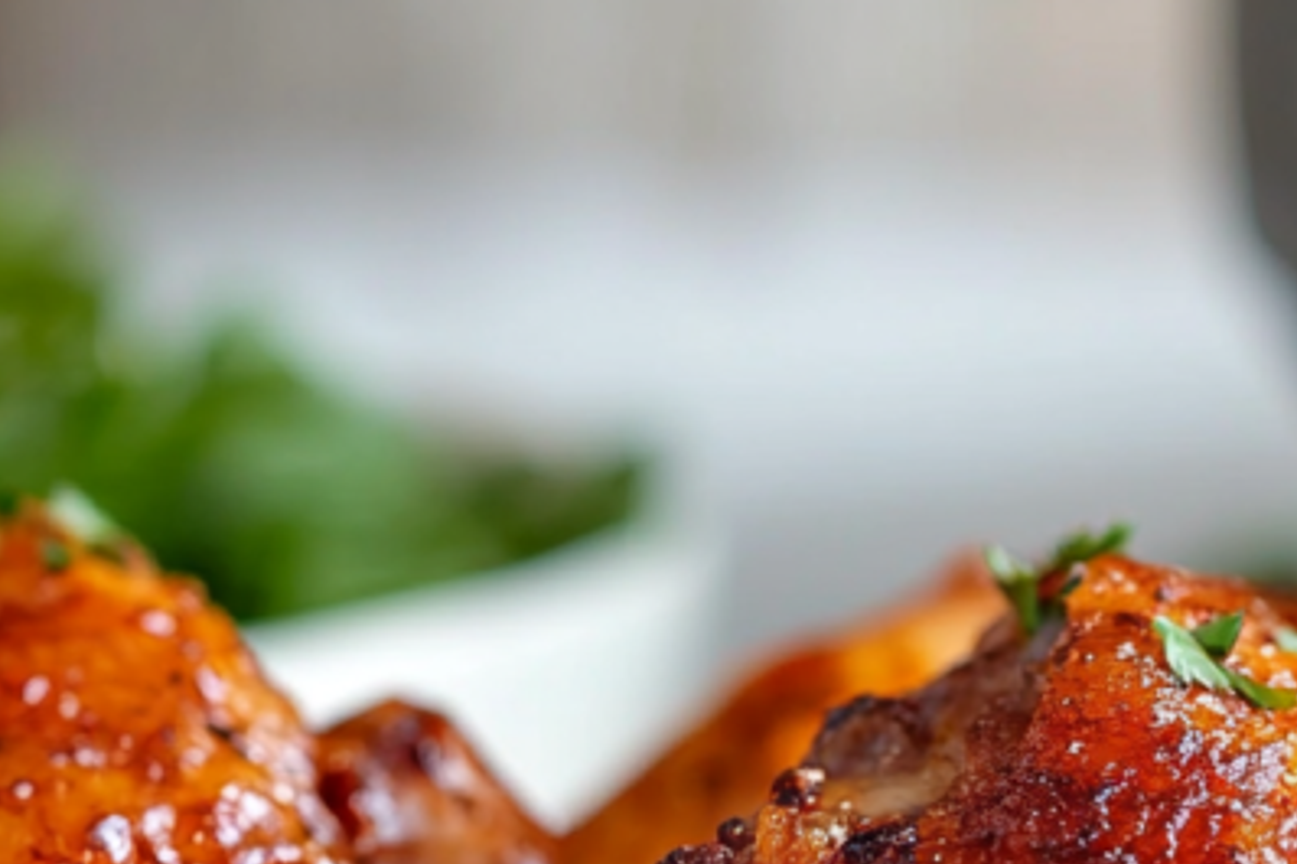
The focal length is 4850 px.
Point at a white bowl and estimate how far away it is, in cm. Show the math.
Location: (532, 656)
Edge pixels: (275, 679), (712, 640)
Size in pixels = √((712 - 275)² + (679 - 640)²) = 439 px
Actual size ≈ 6.1 cm
Distance from the camera = focal length · actual size / size in pixels = 4850 · 6.1 / 439 = 67.4 cm
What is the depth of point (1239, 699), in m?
0.381
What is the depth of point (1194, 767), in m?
0.374
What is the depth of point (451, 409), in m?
0.885
